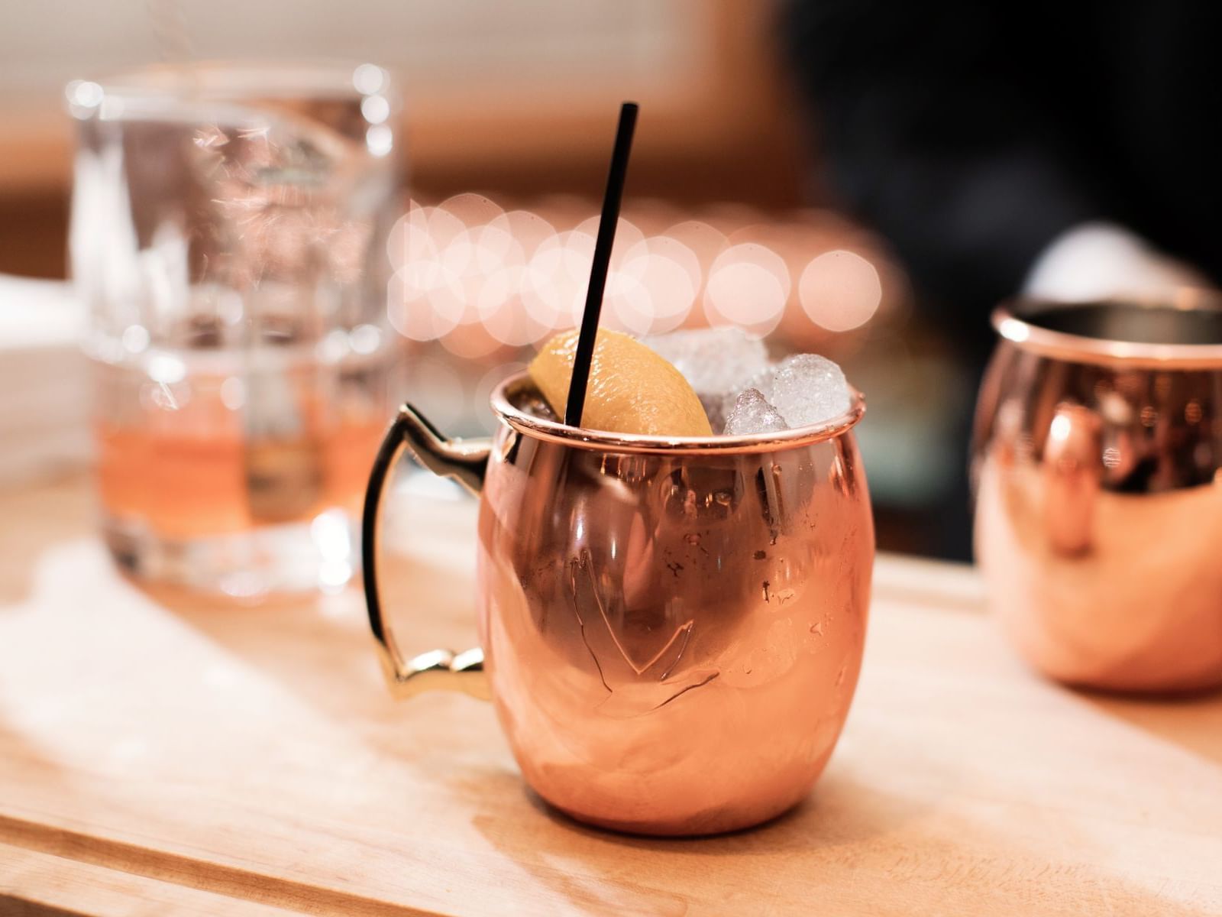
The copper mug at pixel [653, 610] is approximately nine centimetres in width.
